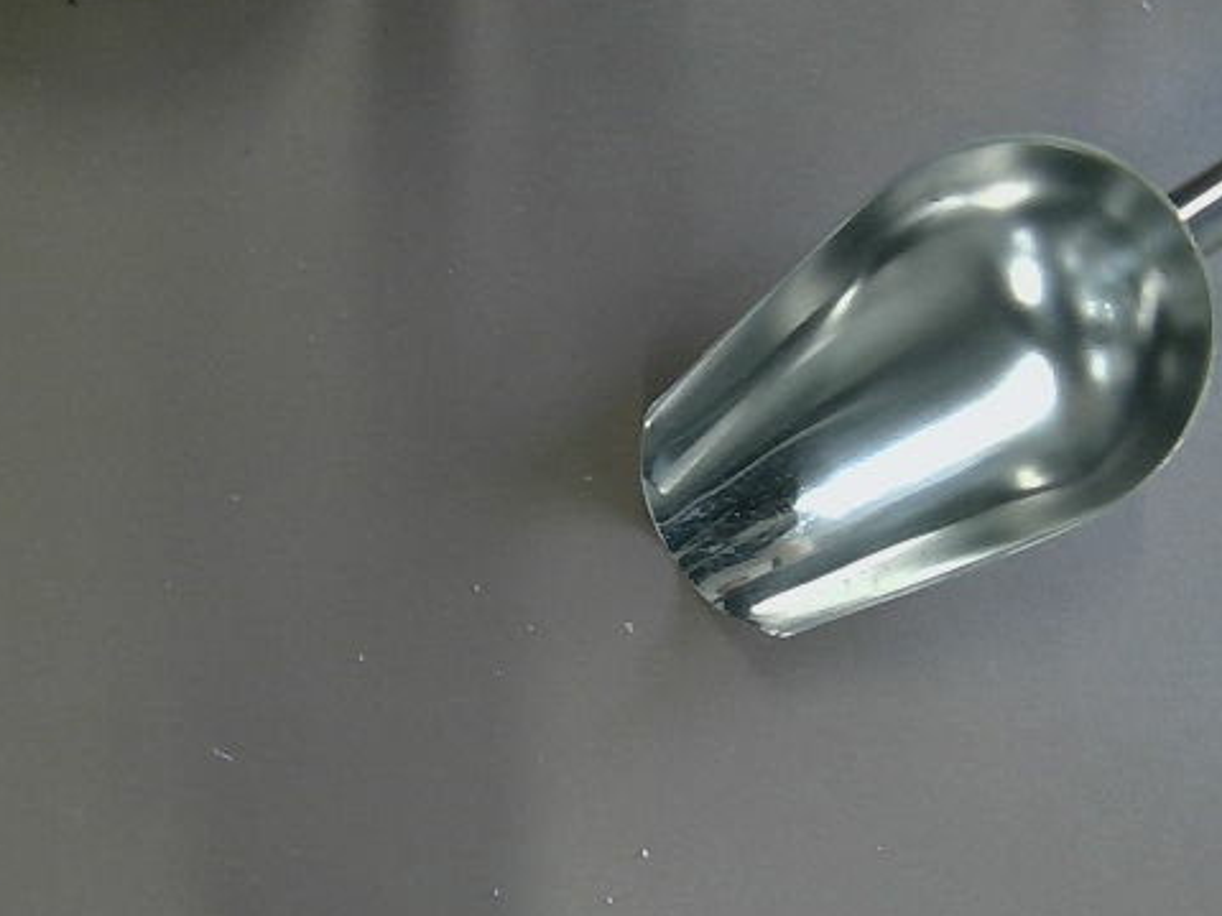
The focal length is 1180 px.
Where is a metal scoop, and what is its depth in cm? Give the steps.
Position in the image: (932, 368)
Opposite edges: (1009, 139), (1145, 478)
Span in the image = √((1145 - 1009)² + (478 - 139)²) = 365 px
Actual span ≈ 8.9 cm
Distance from the camera = focal length × actual span / span in the image = 1180 × 8.9 / 365 = 28.8 cm
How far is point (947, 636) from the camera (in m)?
0.326
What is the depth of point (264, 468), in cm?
32.6
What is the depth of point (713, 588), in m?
0.317
